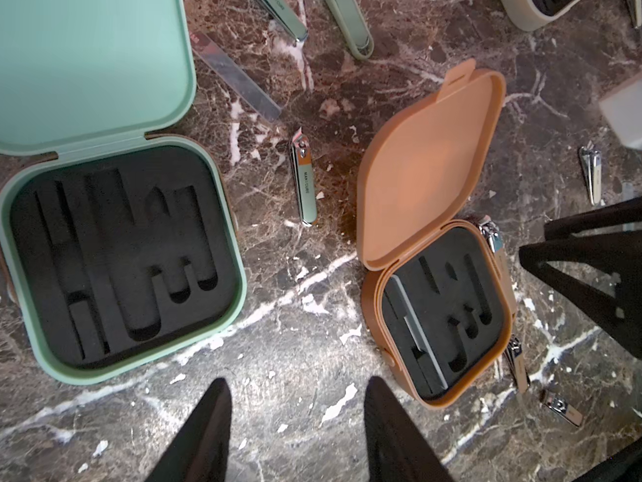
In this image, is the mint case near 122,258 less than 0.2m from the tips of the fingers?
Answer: Yes.
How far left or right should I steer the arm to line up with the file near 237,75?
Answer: Left: 0.037m.
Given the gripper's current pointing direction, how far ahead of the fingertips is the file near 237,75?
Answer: 0.165m.
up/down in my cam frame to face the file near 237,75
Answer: Up.
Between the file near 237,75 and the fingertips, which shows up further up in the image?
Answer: The file near 237,75.
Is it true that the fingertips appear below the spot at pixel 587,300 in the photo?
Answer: Yes.
